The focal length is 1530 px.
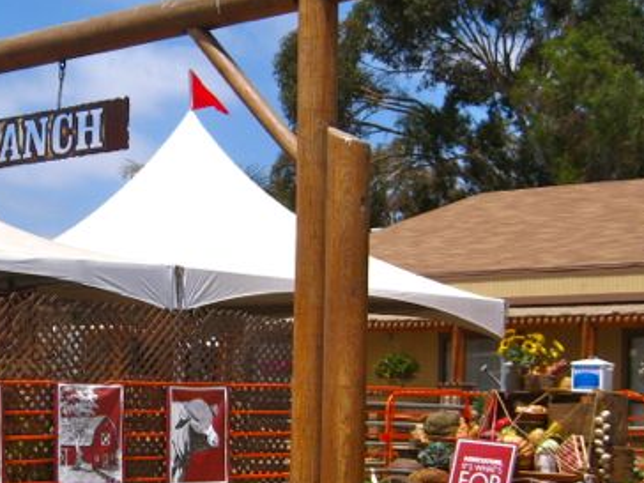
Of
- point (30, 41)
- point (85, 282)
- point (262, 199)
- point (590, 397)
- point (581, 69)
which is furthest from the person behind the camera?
point (581, 69)

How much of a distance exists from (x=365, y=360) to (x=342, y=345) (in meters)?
0.13

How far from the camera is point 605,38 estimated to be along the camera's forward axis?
4376 centimetres

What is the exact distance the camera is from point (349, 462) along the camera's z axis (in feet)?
23.7

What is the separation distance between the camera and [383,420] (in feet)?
61.8

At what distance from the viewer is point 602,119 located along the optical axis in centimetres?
4052

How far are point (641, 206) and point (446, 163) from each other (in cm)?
1878

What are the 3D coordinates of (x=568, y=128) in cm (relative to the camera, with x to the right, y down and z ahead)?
(657, -301, 4202)

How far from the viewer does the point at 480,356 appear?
90.4 ft

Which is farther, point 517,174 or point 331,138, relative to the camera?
point 517,174

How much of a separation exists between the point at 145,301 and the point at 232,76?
9.99m

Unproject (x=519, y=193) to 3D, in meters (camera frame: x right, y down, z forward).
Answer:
(4.19, -1.01, 33.39)

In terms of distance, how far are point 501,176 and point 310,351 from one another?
39.9 meters

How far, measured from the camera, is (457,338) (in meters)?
27.1

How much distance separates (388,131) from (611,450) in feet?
118

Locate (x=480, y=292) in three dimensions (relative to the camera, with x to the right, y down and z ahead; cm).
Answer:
(278, 91, 2744)

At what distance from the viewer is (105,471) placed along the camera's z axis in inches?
595

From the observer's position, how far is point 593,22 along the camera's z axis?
4571cm

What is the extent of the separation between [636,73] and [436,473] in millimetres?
31065

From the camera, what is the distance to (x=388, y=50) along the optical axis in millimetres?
48226

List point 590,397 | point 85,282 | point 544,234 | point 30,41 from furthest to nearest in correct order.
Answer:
point 544,234
point 85,282
point 590,397
point 30,41

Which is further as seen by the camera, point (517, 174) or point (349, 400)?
point (517, 174)
